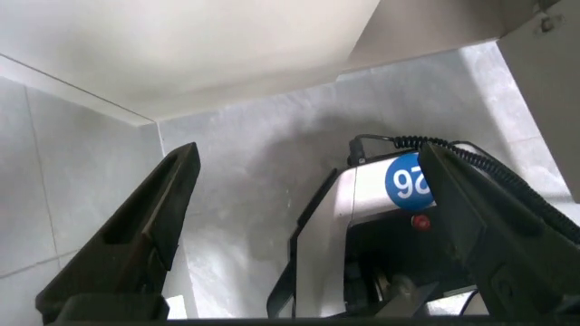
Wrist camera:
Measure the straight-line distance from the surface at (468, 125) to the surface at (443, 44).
20.4 cm.
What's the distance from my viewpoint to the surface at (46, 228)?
34.9 cm.
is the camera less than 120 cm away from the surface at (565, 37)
Yes.
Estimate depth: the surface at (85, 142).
42.6 cm.
